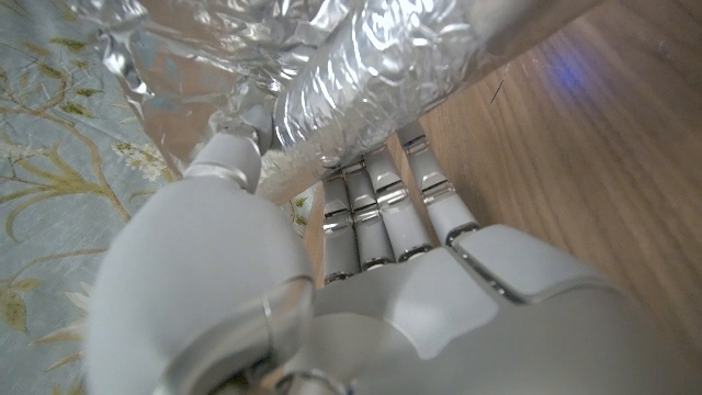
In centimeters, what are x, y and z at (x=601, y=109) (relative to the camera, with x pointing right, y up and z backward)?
(14.7, 5.0, -14.0)

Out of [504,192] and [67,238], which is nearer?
[504,192]

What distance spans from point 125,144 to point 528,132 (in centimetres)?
58.7

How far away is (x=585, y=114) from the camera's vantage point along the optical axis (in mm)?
146

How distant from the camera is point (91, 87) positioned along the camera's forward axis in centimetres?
45.4

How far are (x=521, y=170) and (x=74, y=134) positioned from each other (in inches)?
24.01

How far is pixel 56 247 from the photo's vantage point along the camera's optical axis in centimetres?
31.7

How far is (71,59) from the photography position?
0.461 meters

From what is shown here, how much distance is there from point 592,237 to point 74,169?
0.592 m

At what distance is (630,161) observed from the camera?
0.119m

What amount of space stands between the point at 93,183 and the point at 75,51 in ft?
0.980

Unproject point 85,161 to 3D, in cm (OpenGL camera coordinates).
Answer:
(-41.1, 6.0, -38.3)

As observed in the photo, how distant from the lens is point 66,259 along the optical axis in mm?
317

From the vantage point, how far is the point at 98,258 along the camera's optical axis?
0.337 m

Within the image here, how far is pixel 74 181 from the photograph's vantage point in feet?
1.188

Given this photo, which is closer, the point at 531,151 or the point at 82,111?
the point at 531,151

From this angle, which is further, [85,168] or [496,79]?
[85,168]

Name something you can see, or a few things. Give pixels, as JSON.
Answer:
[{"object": "foil roll", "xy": [384, 65]}]
